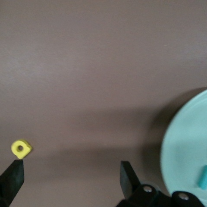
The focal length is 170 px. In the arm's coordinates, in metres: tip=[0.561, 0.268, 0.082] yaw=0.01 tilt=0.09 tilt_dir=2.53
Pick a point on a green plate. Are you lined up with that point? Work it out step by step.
Green plate: at (186, 142)
Where the gripper would land: (80, 140)
Error right in the image ≈ 0.153 m
Error up in the image ≈ -0.004 m
Image right, in the arm's axes = (cos(yaw), sin(yaw)) = (cos(0.01), sin(0.01)) = (1.000, 0.010)
Image up, in the arm's axes = (-sin(yaw), cos(yaw)) = (-0.010, 1.000)
Move = error right × image right + error up × image up = 0.153 × (1.000, 0.010) + (-0.004) × (-0.010, 1.000) = (0.153, -0.002) m
Target = tip + move = (0.561, 0.268) + (0.153, -0.002) = (0.714, 0.266) m
Length of the move = √(0.153² + (-0.002)²) = 0.153 m
Lined up (within 0.02 m)? 0.153 ≥ 0.02, so no
